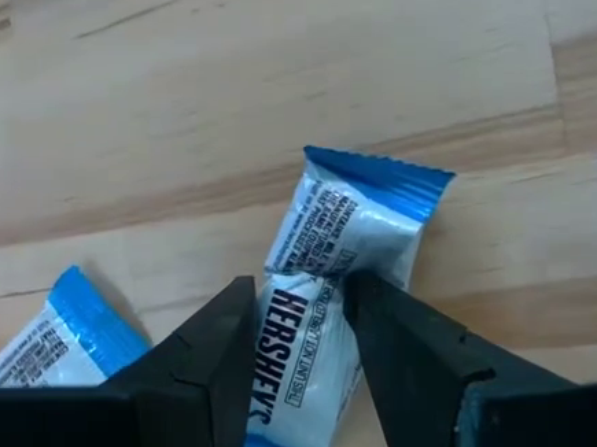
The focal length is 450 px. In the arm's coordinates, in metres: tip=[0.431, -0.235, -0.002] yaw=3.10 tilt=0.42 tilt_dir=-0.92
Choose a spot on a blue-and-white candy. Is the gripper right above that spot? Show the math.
Blue-and-white candy: at (334, 280)
Spot straight below the gripper: (314, 294)
Gap right in the image ≈ 0.007 m
Gap up in the image ≈ 0.005 m
Image right, in the arm's axes = (cos(yaw), sin(yaw)) = (cos(3.10), sin(3.10)) = (-0.999, 0.042)
Image up, in the arm's axes = (-sin(yaw), cos(yaw)) = (-0.042, -0.999)
Move = gap right × image right + gap up × image up = 0.007 × (-0.999, 0.042) + 0.005 × (-0.042, -0.999) = (-0.007, -0.005) m
Target = tip + move = (0.431, -0.235) + (-0.007, -0.005) = (0.424, -0.240) m
Length of the move = √((-0.007)² + (-0.005)²) = 0.009 m
Lined up (within 0.02 m)? 0.009 < 0.02, so yes
